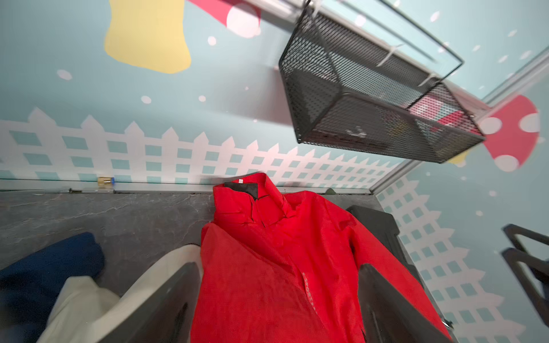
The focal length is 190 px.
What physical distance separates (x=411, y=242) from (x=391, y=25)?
71.8 centimetres

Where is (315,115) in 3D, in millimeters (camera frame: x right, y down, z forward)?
(44, -55, 216)

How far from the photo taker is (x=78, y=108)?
305 millimetres

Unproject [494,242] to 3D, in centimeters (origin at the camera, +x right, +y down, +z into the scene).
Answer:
(62.4, 20.5, 55.0)

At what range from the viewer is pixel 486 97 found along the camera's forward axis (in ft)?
1.860

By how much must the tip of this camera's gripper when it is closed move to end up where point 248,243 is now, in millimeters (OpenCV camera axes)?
(-61, 103, 318)

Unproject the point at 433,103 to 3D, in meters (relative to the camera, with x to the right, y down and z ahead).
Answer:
(0.343, -0.129, 0.419)

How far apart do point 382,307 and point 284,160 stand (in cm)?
48.9

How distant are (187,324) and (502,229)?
81.7 centimetres

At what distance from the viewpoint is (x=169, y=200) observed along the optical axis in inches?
17.71

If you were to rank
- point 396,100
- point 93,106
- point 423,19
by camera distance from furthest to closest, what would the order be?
point 396,100, point 423,19, point 93,106

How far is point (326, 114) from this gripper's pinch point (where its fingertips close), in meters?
0.159

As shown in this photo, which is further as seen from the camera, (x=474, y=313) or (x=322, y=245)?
(x=474, y=313)

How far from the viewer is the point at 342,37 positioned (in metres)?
0.295

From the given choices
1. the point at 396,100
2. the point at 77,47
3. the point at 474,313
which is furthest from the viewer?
the point at 474,313

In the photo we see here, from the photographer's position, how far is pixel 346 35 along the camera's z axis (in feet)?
0.959

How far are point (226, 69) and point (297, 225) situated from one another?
389 mm

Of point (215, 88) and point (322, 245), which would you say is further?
point (322, 245)

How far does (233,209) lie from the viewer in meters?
0.432

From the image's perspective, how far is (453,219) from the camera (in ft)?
2.078

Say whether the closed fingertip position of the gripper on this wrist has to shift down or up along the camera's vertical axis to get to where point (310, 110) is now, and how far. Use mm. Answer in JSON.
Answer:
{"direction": "up", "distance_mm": 113}

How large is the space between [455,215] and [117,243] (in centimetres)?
92.6

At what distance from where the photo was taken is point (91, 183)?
0.416m

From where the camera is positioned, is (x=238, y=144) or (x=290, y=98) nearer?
(x=290, y=98)

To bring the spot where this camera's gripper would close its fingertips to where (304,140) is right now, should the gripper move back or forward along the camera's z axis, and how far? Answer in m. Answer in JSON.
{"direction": "forward", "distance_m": 0.139}

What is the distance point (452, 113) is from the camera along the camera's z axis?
15.29 inches

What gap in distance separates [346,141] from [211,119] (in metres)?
0.267
